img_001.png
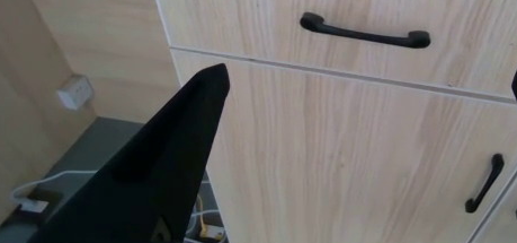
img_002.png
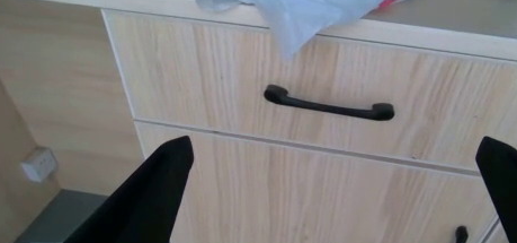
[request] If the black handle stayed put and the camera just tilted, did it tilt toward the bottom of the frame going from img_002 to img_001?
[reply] yes
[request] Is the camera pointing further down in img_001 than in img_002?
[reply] yes
